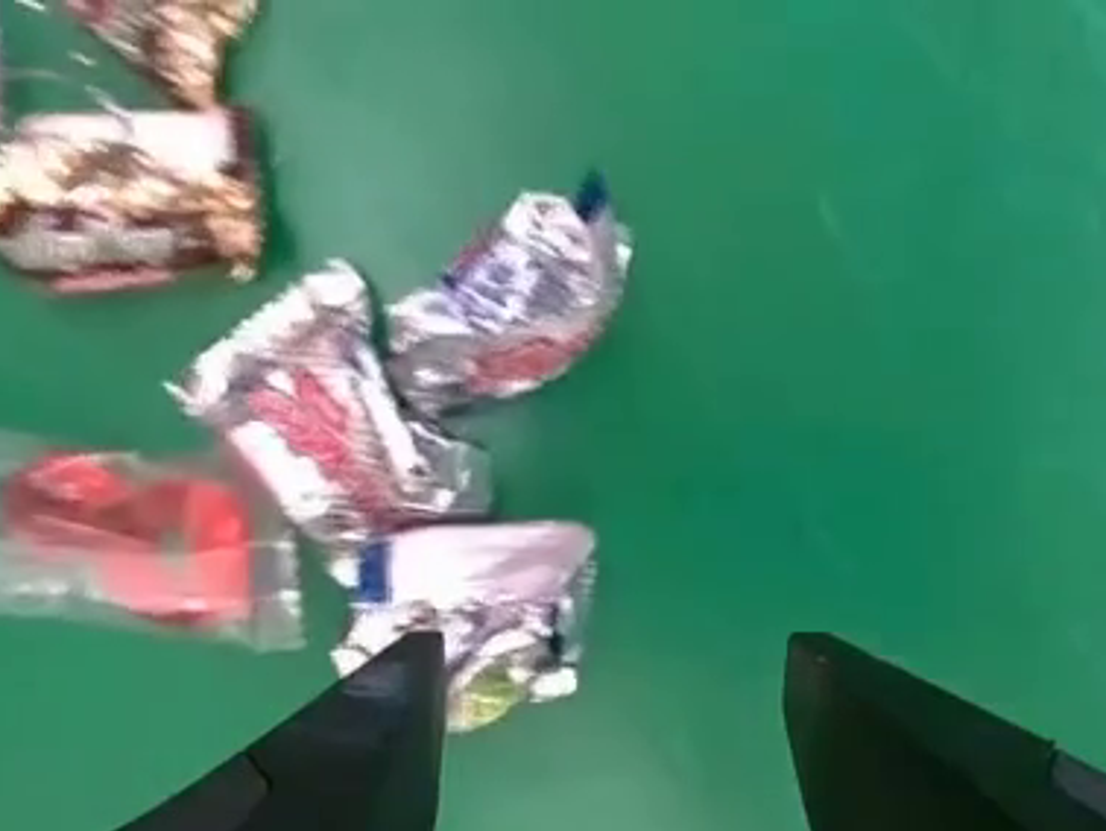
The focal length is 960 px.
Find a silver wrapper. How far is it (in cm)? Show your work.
Pixel: (490, 332)
Endpoints: (410, 399), (615, 220)
Apparent span = √((615 - 410)² + (399 - 220)²) = 272 px
True span ≈ 4.3 cm
Distance from the camera = focal length · true span / apparent span = 960 · 4.3 / 272 = 15.2 cm
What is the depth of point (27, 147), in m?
0.148
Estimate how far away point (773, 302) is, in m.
0.159
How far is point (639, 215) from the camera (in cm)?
15.8
